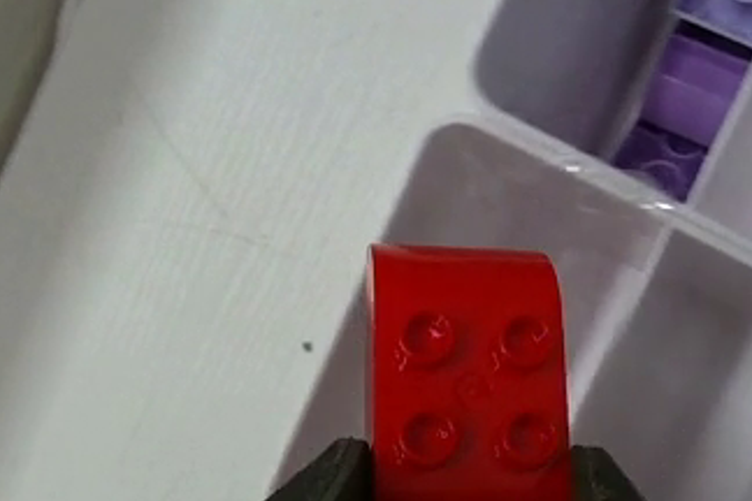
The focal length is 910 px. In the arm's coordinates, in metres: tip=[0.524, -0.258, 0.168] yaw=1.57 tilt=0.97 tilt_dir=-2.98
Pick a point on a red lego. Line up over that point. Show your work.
Red lego: pixel (470, 439)
Where the gripper would land: (469, 468)
Gap right in the image ≈ 0.002 m
Gap up in the image ≈ 0.005 m
Image right, in the arm's axes = (cos(yaw), sin(yaw)) = (cos(1.57), sin(1.57)) = (0.001, 1.000)
Image up, in the arm's axes = (-sin(yaw), cos(yaw)) = (-1.000, 0.001)
Move = gap right * image right + gap up * image up = 0.002 * (0.001, 1.000) + 0.005 * (-1.000, 0.001) = (-0.005, 0.002) m
Target = tip + move = (0.524, -0.258) + (-0.005, 0.002) = (0.519, -0.256) m
Distance to move = sqrt((-0.005)^2 + 0.002^2) = 0.005 m
Lined up before moving (within 0.02 m)? 0.005 < 0.02, so yes
